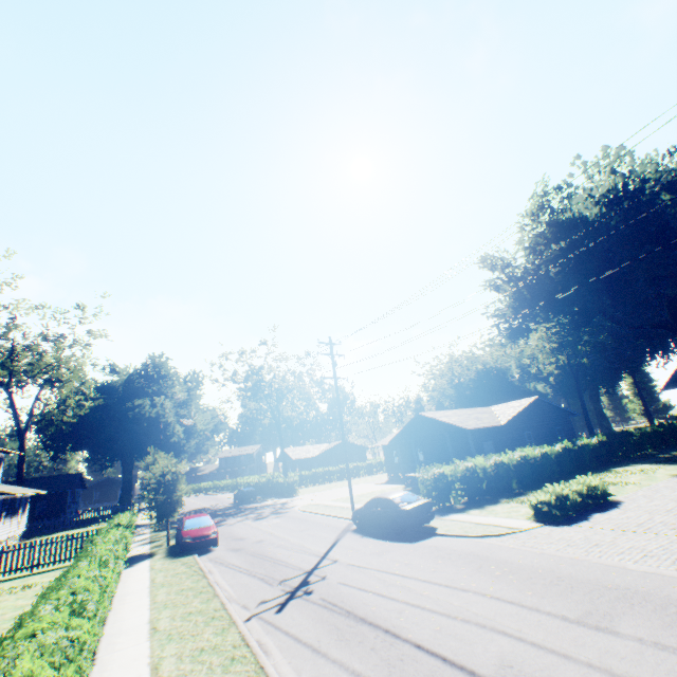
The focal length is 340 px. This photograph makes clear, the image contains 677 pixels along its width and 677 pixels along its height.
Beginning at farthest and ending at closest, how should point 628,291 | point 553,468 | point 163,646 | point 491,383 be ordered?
point 491,383
point 628,291
point 553,468
point 163,646

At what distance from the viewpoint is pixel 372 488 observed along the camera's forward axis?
3719 cm

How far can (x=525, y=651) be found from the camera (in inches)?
242

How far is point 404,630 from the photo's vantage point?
7395mm

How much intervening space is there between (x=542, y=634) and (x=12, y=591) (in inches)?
838

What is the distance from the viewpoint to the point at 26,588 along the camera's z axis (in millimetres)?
15633

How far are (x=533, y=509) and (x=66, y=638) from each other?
16.2 meters

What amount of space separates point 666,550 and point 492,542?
4.93 metres

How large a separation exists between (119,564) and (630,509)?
71.2 feet

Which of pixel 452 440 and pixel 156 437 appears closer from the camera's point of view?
pixel 452 440

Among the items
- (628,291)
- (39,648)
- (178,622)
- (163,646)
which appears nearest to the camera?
(39,648)

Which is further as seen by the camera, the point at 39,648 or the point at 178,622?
the point at 178,622

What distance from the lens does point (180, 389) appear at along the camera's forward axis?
69125mm

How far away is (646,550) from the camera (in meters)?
9.62

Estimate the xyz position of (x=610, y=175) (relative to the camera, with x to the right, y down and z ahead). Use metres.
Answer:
(30.55, -18.33, 37.97)

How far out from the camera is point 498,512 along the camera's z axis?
56.5 ft

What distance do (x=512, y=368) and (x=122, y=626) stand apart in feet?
216

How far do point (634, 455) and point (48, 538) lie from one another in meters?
47.2

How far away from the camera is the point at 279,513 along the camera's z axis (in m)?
27.9

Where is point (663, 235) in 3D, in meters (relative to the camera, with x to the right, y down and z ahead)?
(34.35, -10.89, 35.75)

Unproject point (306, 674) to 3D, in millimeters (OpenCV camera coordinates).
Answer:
(-611, 6364, 6414)

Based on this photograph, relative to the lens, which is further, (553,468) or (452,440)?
(452,440)

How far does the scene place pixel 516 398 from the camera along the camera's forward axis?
205 feet
